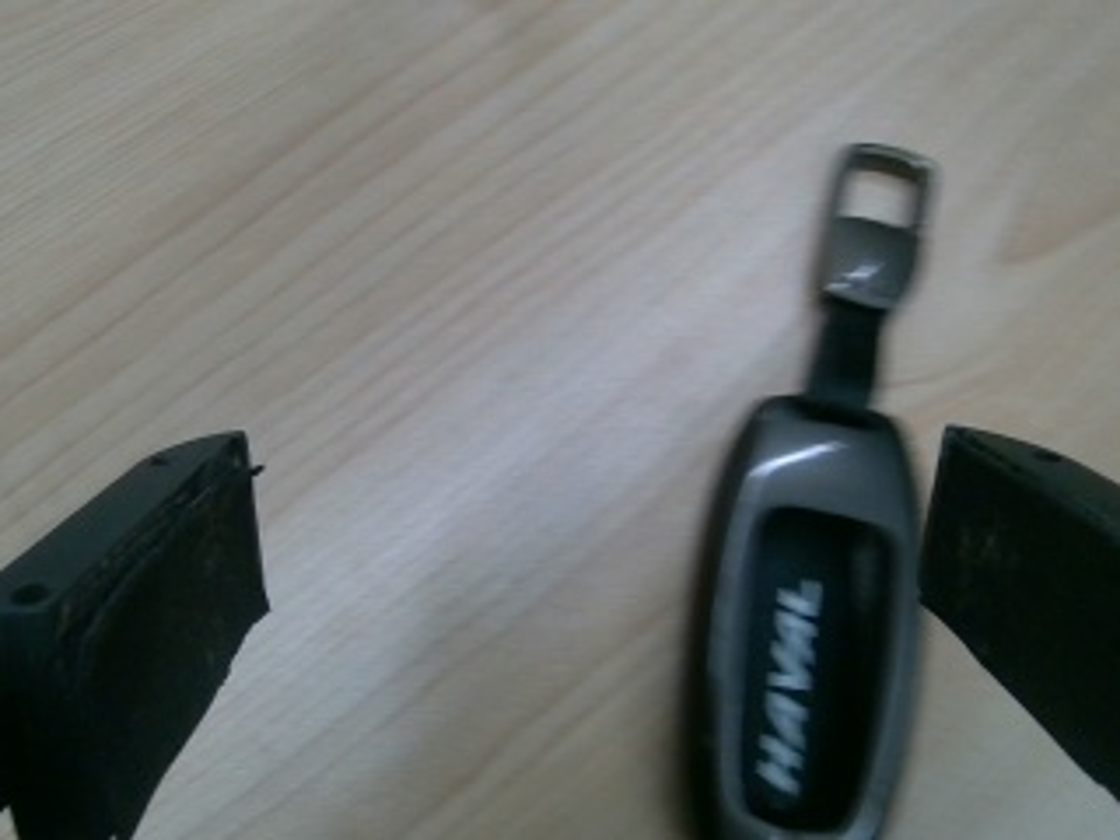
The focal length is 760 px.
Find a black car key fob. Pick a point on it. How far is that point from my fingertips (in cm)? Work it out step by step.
Where the fingertips would meet: pixel (580, 463), depth ~ 11.2 cm
Black car key fob: pixel (813, 610), depth ~ 13.6 cm
Forward = object depth - fingertip depth = 13.6 - 11.2 = 2.4 cm
Right of the fingertips ~ 4.4 cm
Down from the fingertips ~ 2.8 cm
Distance = sqrt(forward**2 + right**2 + down**2) = sqrt(2.4**2 + 4.4**2 + 2.8**2) = 5.7 cm
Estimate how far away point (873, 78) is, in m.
0.180
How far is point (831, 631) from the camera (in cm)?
13.5
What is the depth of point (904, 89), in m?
0.179
